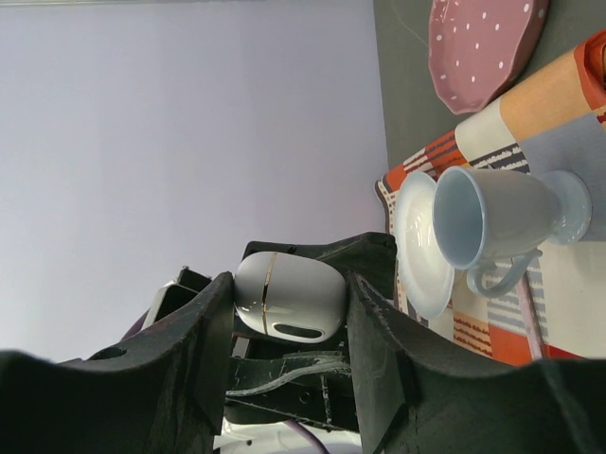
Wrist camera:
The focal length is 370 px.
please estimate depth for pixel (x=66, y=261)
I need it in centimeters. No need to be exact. 74 centimeters
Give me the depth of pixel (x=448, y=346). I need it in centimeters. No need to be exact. 8 centimeters
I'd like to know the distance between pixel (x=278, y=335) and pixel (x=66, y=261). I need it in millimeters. 750 millimeters
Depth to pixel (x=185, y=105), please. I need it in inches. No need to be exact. 30 inches
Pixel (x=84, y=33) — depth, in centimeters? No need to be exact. 75 centimeters
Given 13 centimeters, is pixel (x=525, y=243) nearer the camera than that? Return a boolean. false
